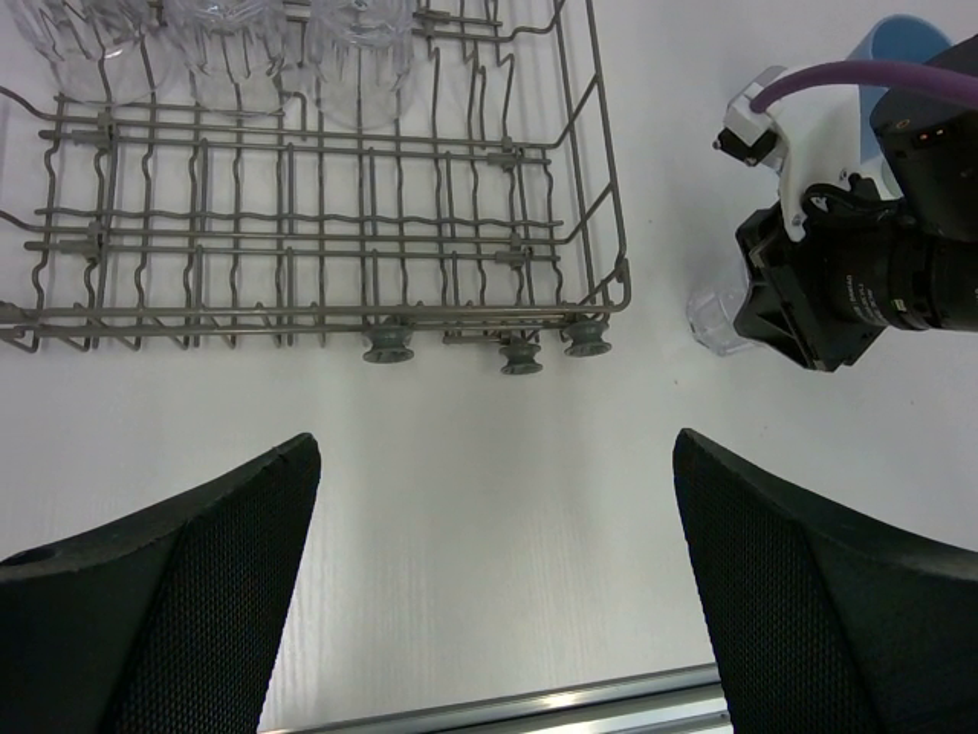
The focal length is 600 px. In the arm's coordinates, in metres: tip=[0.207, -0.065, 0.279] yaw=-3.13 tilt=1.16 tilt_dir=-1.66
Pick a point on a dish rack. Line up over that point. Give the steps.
Dish rack: pixel (191, 225)
Going straight down, the gripper lands at: (408, 500)
Error right in the image: about -0.157 m
Error up in the image: about 0.182 m
Image right, in the arm's axes = (cos(yaw), sin(yaw)) = (cos(-3.13), sin(-3.13)) = (-1.000, -0.012)
Image up, in the arm's axes = (-sin(yaw), cos(yaw)) = (0.012, -1.000)
Move = error right * image right + error up * image up = -0.157 * (-1.000, -0.012) + 0.182 * (0.012, -1.000) = (0.159, -0.180) m
Goal = tip + move = (0.207, -0.065) + (0.159, -0.180) = (0.366, -0.245) m
Distance to move = sqrt(0.159^2 + (-0.180)^2) = 0.240 m
Lined up to begin with (within 0.02 m)? 0.240 >= 0.02, so no
